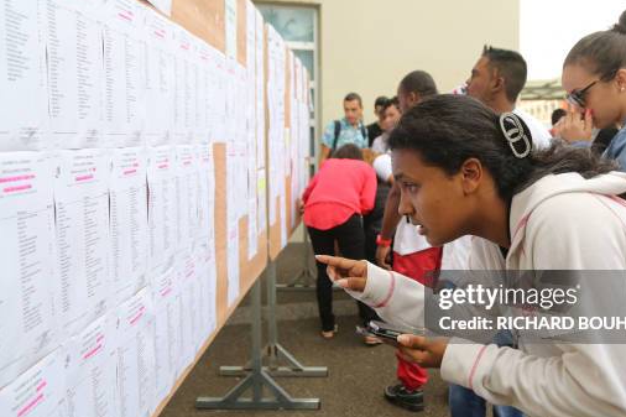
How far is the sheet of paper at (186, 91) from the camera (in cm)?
139.8
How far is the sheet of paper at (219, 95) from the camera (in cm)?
173.7
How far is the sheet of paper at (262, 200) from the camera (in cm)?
257.0
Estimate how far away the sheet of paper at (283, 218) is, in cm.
328.5
